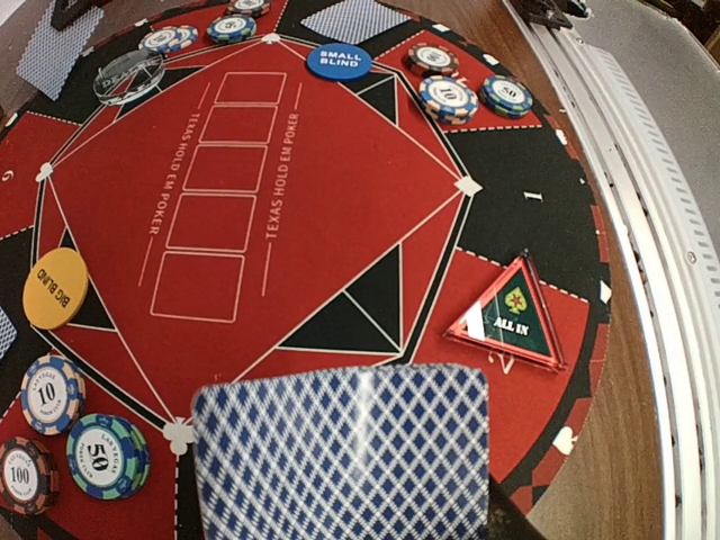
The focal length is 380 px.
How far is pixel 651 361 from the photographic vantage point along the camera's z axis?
0.190 metres

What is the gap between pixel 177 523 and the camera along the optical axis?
5.16 inches

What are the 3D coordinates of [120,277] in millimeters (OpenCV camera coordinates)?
(-132, -2, 171)

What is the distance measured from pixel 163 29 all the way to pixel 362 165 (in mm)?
237

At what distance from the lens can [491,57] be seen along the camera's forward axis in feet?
0.919

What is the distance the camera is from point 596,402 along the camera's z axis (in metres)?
0.177

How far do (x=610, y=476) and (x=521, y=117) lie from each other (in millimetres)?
247

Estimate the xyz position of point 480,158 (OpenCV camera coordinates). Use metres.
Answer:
(0.071, -0.079, 0.228)

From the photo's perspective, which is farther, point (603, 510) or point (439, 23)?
point (439, 23)

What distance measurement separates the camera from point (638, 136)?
27.3cm

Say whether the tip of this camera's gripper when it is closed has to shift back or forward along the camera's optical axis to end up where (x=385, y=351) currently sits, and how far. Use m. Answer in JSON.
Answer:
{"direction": "forward", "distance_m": 0.081}

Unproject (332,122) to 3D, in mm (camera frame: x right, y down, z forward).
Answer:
(-24, -101, 225)

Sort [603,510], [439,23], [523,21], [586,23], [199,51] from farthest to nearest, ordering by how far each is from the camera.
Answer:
[586,23] > [523,21] > [439,23] > [199,51] > [603,510]

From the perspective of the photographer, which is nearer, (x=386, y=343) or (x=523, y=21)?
(x=386, y=343)

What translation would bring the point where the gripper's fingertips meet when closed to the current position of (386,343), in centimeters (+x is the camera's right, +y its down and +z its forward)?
(0.6, -2.4, 8.3)

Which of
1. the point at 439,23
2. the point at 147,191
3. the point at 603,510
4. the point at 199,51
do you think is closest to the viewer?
the point at 603,510

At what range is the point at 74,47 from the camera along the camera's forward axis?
206 millimetres

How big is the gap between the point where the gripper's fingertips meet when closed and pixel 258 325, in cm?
10.1

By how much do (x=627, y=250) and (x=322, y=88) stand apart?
23.9 cm

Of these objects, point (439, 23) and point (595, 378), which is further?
point (439, 23)

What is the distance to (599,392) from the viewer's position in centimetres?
18.0

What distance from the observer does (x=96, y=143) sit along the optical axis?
203 mm

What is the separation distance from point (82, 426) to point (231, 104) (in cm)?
21.2

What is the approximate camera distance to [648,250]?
0.223 metres

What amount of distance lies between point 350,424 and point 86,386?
6.52 inches

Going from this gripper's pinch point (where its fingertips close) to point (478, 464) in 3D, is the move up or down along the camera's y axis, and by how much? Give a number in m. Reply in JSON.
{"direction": "up", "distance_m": 0.017}

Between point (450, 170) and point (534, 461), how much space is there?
6.72 inches
